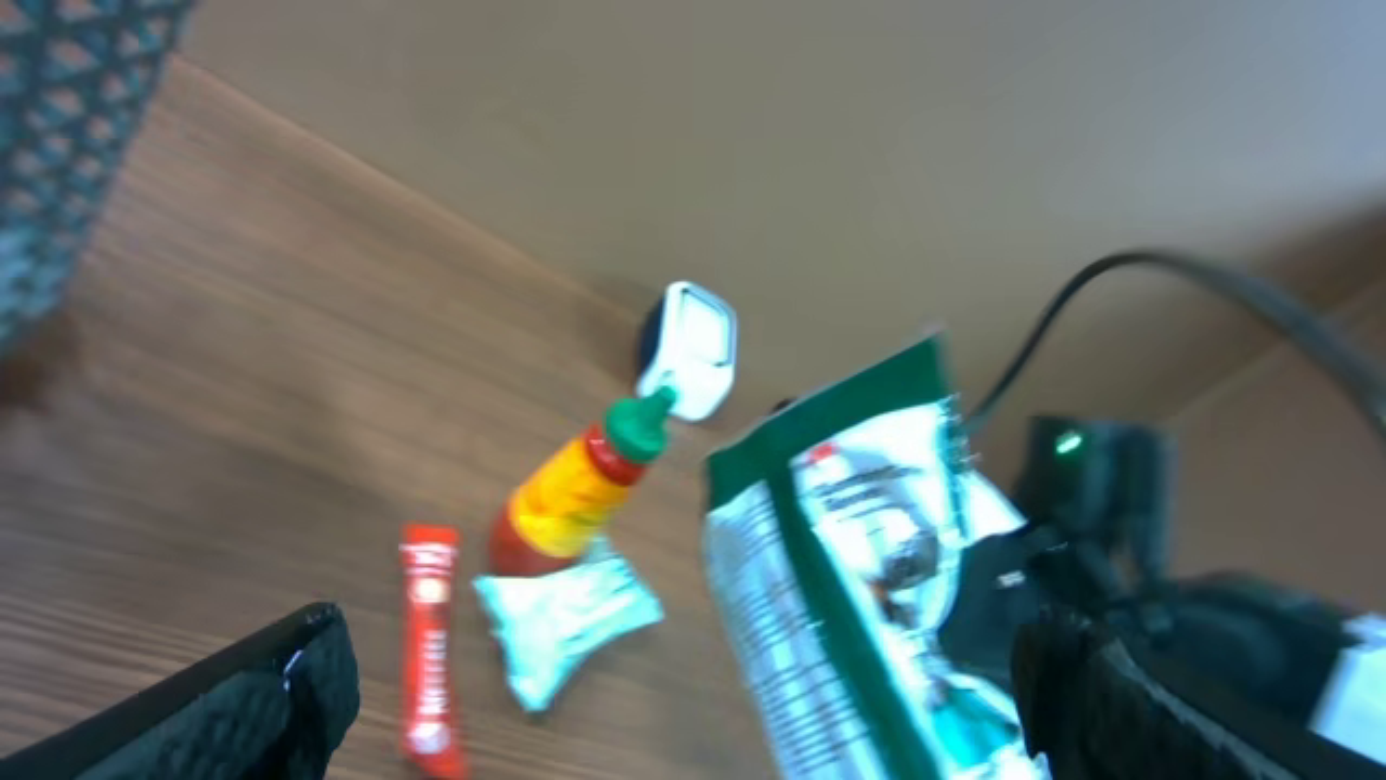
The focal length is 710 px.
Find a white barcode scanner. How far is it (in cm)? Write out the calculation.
Position in the image: (685, 358)
Endpoints: (644, 329), (733, 373)
Apparent size = √((733 − 644)² + (373 − 329)²) = 99 px
Actual size ≈ 10.8 cm
Distance from the camera = focal length × actual size ÷ apparent size = 710 × 10.8 ÷ 99 = 77.5 cm
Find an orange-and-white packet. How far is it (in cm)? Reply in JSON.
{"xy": [429, 544], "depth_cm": 44.4}
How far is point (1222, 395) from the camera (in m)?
0.99
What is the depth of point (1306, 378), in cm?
91.0
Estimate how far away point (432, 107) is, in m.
0.67
